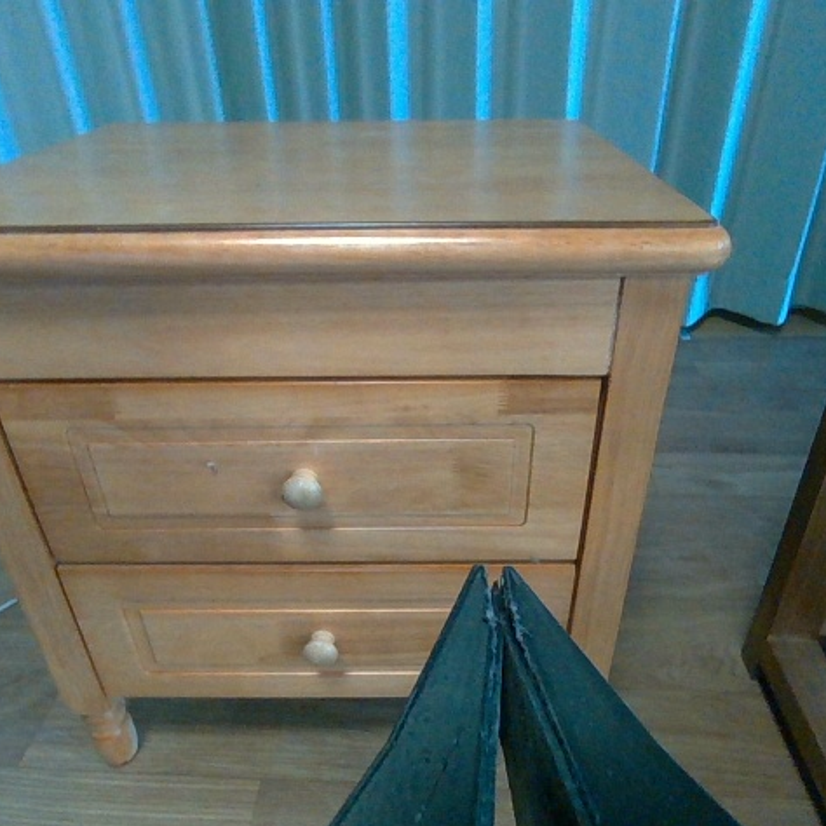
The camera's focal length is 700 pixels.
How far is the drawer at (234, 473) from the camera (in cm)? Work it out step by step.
Real span ≈ 37.3 cm
Edges: (22, 475), (588, 470)
Span in pixels = √((588 − 22)² + (475 − 470)²) = 566 px
Depth = focal length × real span / span in pixels = 700 × 37.3 / 566 = 46.1 cm
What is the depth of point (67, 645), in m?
0.546
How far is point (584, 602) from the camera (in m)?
0.521
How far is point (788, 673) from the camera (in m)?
0.666
